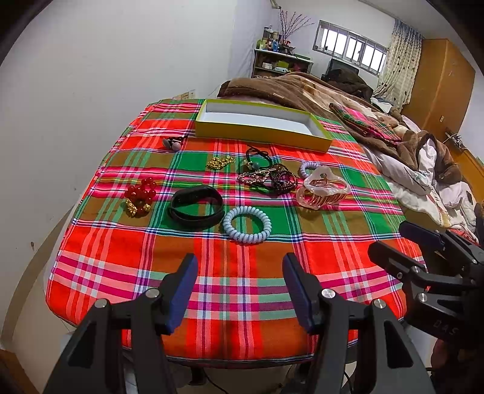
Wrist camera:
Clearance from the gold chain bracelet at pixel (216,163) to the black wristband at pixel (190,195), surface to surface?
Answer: approximately 5.7 cm
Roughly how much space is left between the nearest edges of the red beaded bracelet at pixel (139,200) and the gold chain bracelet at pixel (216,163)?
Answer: approximately 8.9 cm
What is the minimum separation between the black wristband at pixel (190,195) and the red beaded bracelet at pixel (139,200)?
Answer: approximately 2.4 cm
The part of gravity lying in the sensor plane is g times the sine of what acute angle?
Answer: approximately 44 degrees
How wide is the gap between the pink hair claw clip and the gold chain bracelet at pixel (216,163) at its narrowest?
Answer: approximately 11.2 cm
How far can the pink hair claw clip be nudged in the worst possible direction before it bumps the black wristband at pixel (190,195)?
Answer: approximately 10.0 cm
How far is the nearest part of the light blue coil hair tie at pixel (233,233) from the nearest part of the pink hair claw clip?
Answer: approximately 5.7 cm
